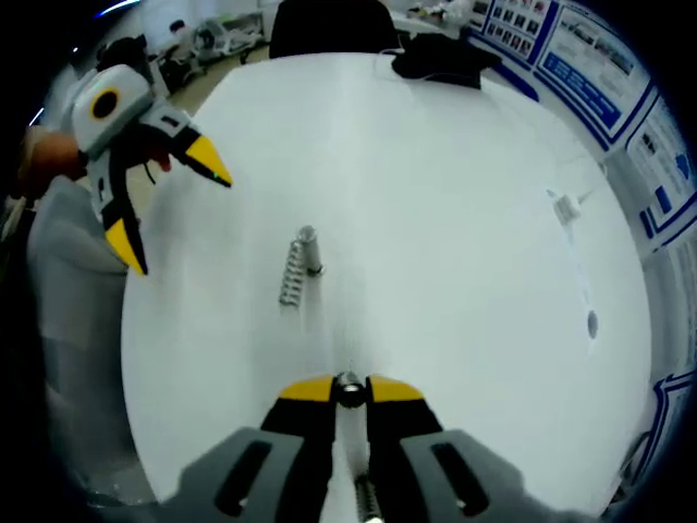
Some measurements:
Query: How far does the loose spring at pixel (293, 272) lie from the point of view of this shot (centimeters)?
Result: 17.9 centimetres
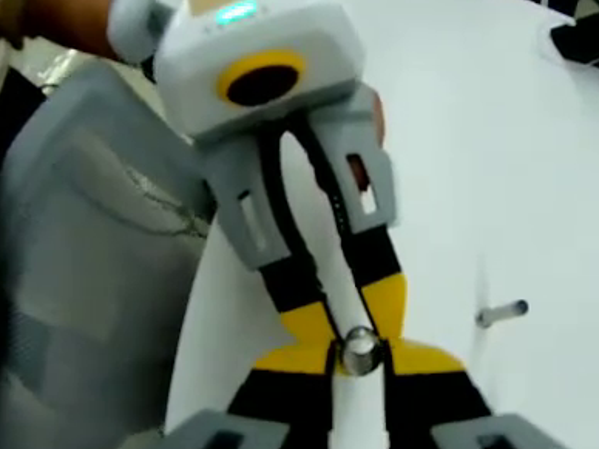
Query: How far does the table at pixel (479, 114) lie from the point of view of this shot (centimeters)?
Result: 29.3 centimetres
